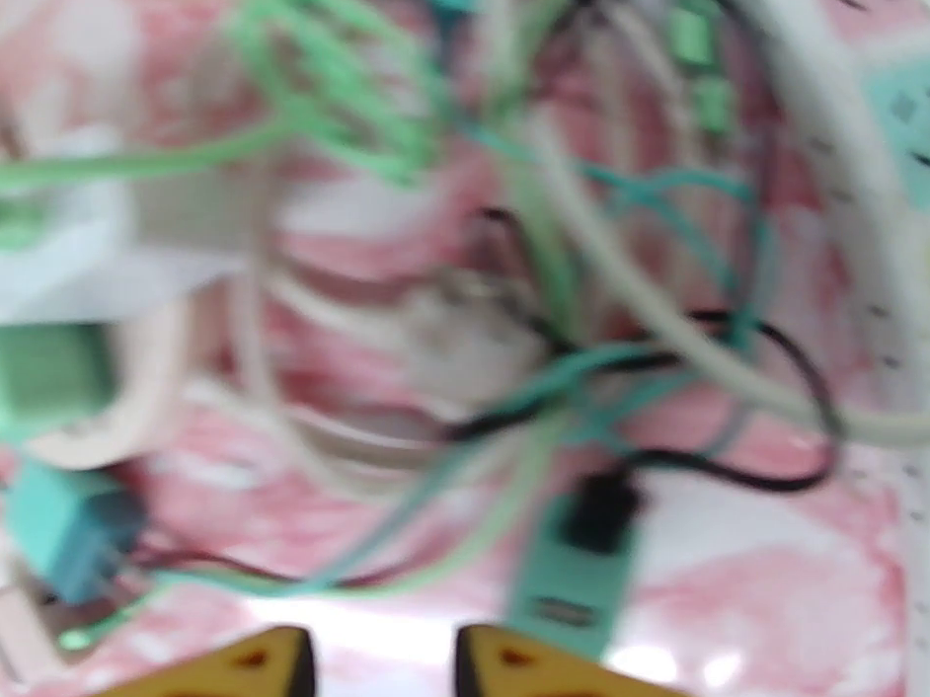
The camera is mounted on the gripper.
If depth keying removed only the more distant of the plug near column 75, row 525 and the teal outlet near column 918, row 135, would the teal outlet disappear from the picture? No.
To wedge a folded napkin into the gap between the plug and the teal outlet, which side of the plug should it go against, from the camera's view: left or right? Right.
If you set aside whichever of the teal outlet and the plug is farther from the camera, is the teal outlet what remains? Yes.
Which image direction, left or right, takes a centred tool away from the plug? Right.
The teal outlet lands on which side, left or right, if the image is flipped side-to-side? Left.
